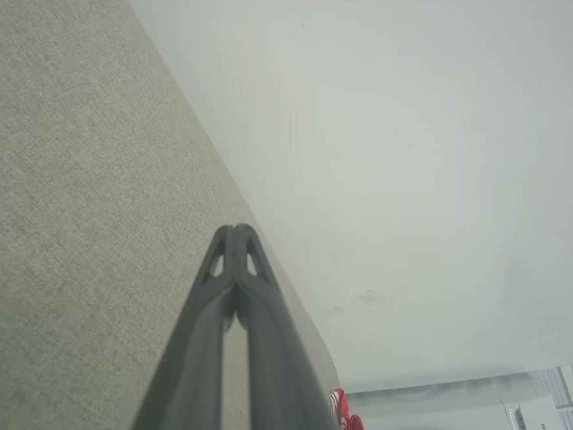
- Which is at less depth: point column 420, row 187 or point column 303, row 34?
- point column 303, row 34
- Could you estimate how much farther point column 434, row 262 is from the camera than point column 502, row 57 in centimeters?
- 27.6 centimetres
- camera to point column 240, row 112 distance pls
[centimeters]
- 60.8 centimetres
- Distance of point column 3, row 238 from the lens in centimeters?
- 13.2 centimetres
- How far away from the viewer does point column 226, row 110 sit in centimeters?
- 60.5 centimetres
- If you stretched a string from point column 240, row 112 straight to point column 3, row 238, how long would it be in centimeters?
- 52.4 centimetres
